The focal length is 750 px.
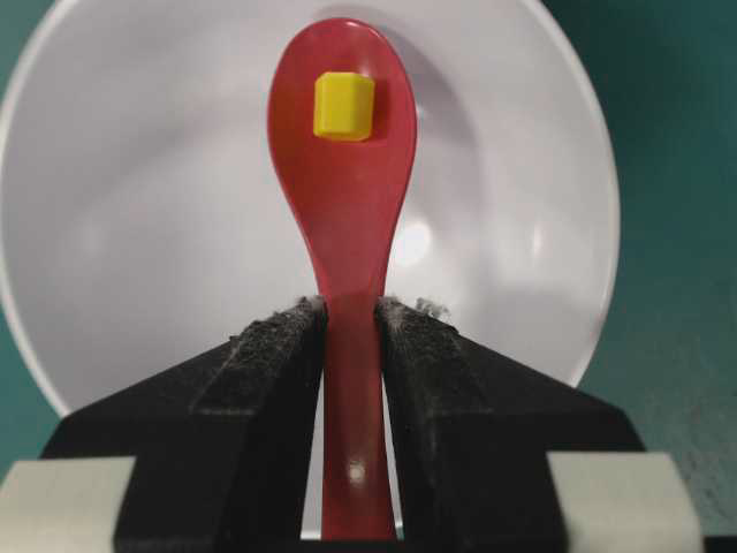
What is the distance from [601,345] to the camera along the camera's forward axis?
0.237m

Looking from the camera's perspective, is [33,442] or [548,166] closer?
[548,166]

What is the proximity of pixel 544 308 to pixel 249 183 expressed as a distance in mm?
98

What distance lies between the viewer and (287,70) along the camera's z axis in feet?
0.588

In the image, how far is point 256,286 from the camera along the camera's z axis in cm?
24.1

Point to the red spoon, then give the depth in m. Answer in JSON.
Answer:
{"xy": [343, 195], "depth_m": 0.179}

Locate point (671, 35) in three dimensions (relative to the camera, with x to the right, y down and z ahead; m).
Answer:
(0.092, -0.075, 0.223)

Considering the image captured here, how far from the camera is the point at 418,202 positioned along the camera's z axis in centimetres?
23.0

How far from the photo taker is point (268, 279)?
0.241 m

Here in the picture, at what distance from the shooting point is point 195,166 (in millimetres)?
224

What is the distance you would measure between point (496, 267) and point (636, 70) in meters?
0.074

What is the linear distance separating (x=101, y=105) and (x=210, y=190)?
45 mm

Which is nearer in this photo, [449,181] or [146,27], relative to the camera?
[146,27]

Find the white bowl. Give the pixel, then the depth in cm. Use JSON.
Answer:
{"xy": [104, 229], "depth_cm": 20.9}

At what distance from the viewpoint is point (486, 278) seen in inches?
8.75

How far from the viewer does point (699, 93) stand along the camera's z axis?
22.4 cm

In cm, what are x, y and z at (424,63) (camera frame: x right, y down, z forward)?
(1.7, -6.2, 20.6)

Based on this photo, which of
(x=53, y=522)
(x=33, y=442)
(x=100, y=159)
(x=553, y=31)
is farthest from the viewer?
(x=33, y=442)

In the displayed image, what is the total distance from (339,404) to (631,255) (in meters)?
0.119
